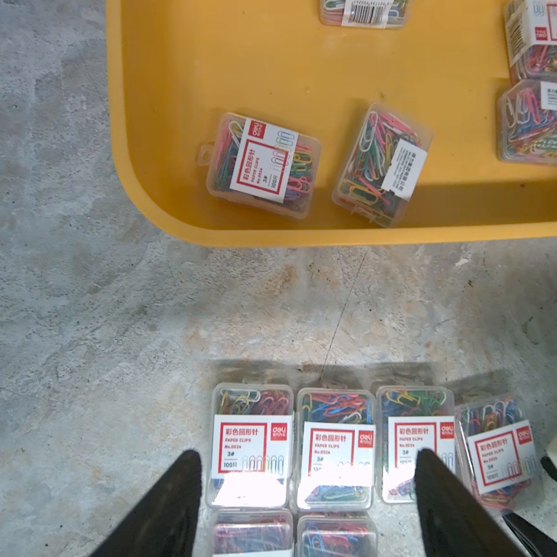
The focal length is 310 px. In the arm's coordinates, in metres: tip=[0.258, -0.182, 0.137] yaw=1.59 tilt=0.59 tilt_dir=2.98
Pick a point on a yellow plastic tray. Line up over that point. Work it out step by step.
Yellow plastic tray: at (202, 59)
Going straight down, the gripper lands at: (287, 386)
Error right in the image ≈ -0.063 m
Error up in the image ≈ 0.222 m
Image right, in the arm's axes = (cos(yaw), sin(yaw)) = (cos(1.59), sin(1.59)) = (-0.019, 1.000)
Image up, in the arm's axes = (-sin(yaw), cos(yaw)) = (-1.000, -0.019)
Move = error right · image right + error up · image up = -0.063 · (-0.019, 1.000) + 0.222 · (-1.000, -0.019) = (-0.221, -0.067) m
Target = tip + move = (0.258, -0.182) + (-0.221, -0.067) = (0.037, -0.249) m
Length of the move = √((-0.221)² + (-0.067)²) = 0.231 m
Lined up before the move (within 0.02 m)? 0.231 ≥ 0.02, so no
